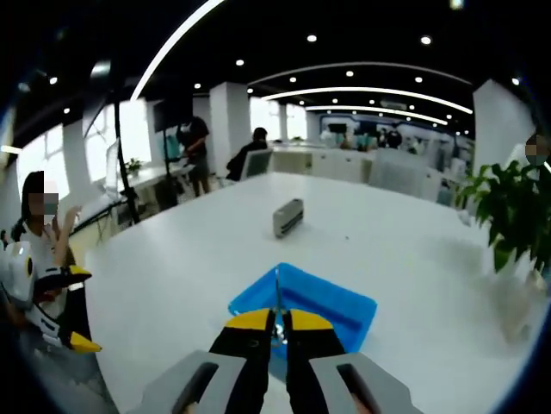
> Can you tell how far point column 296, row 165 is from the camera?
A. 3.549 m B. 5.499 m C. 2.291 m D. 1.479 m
A
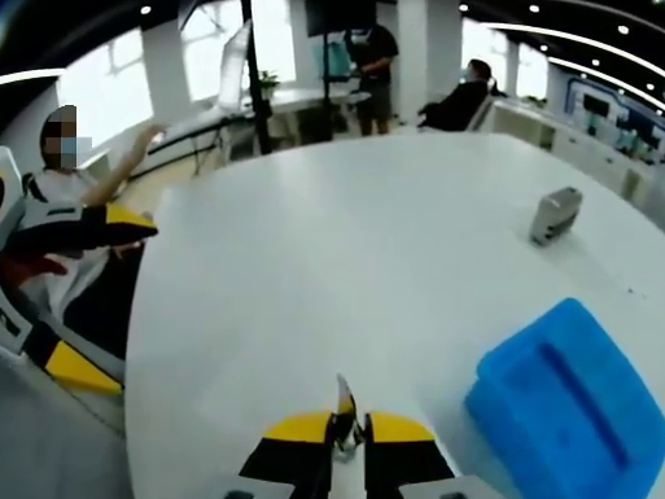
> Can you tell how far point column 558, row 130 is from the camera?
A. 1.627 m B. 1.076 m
A
